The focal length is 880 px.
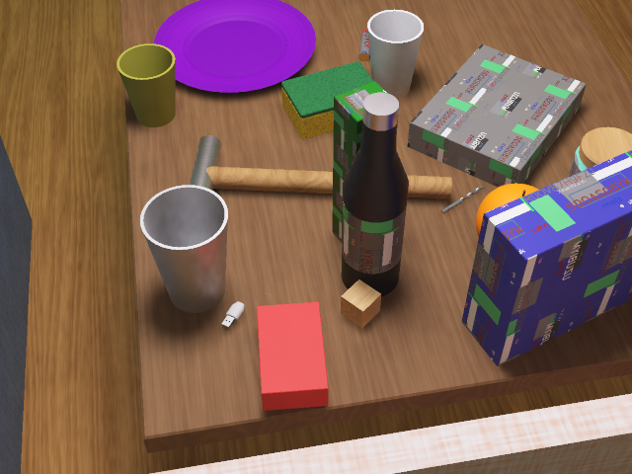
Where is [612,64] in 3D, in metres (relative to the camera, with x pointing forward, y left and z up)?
(1.137, -0.386, 0.224)

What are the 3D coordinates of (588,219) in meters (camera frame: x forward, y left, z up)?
(0.743, -0.231, 0.015)

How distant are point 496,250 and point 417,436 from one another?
36.6cm

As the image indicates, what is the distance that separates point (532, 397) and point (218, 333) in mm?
864

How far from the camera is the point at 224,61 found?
3.739 feet

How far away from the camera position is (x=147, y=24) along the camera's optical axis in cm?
120.2

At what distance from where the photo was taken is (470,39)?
3.850ft

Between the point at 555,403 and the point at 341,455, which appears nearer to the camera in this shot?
the point at 341,455

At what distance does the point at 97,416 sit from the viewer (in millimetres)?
1536

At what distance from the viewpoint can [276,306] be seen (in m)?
0.846

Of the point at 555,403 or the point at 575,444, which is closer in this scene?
the point at 575,444

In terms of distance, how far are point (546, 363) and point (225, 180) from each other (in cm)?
39.5

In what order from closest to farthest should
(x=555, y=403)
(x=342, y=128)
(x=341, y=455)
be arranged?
1. (x=341, y=455)
2. (x=342, y=128)
3. (x=555, y=403)

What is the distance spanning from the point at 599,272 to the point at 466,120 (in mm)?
278

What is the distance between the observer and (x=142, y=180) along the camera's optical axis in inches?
39.50

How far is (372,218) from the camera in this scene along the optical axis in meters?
0.799

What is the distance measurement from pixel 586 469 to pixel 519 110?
64.7 centimetres

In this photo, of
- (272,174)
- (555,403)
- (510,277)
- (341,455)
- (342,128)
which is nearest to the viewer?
(341,455)

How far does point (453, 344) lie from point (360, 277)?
0.365 feet

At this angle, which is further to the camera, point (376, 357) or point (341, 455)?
point (376, 357)

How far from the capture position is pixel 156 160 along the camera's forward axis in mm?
1025

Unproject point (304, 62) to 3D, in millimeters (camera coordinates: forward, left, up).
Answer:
(1118, 15, 223)

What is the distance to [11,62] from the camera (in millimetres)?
2195
